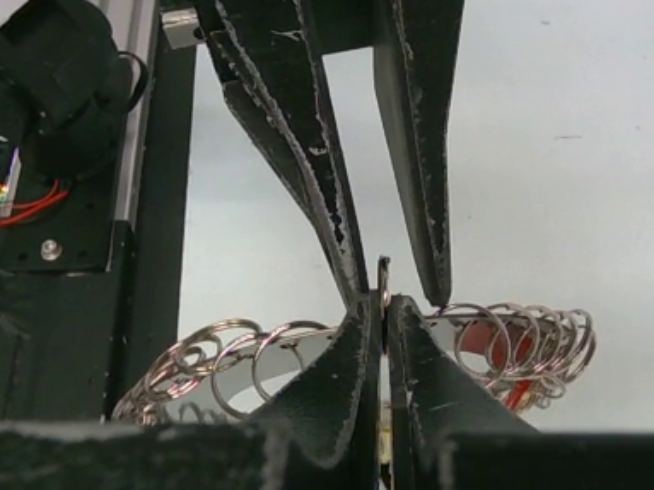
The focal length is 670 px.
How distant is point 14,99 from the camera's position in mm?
417

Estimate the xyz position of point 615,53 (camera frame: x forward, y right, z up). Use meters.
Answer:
(0.605, 0.273, 0.181)

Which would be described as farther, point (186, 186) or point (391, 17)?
point (186, 186)

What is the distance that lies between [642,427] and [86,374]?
0.37m

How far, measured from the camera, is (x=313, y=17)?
15.3 centimetres

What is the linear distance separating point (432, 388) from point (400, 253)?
408mm

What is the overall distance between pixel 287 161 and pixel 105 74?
320mm

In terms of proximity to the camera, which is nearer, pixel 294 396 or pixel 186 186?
pixel 294 396

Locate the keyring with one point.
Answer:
(535, 342)

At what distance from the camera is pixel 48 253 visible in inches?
19.07

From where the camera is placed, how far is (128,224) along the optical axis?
0.51 meters

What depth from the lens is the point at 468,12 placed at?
629mm

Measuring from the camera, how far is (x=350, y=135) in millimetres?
553

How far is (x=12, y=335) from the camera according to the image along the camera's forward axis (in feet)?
1.52

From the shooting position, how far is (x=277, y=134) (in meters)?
0.17

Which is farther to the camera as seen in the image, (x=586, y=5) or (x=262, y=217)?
(x=586, y=5)

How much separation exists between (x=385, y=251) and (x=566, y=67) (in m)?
0.26

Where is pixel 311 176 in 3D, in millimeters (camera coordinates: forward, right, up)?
(150, -3, 15)
